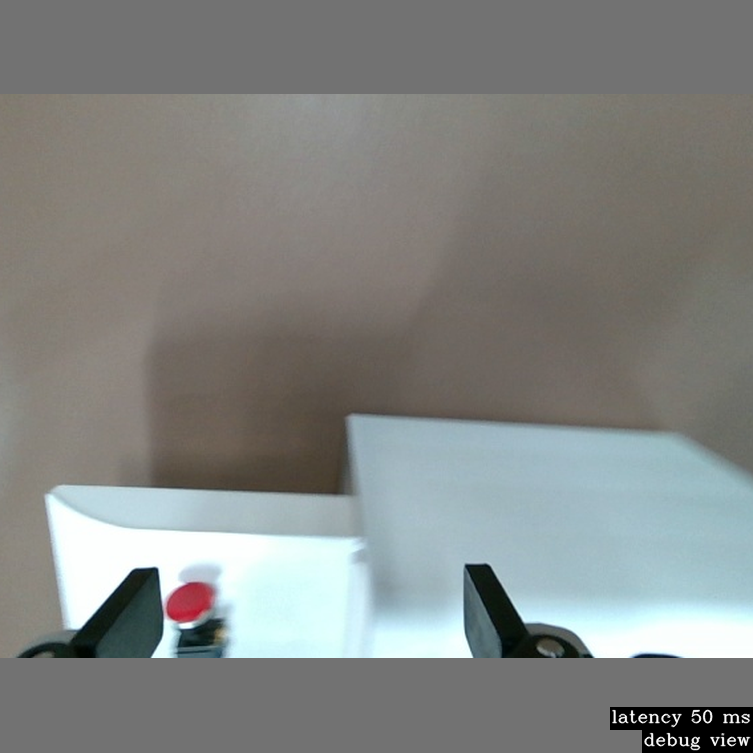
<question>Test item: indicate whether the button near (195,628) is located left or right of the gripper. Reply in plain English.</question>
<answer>Looks like left.</answer>
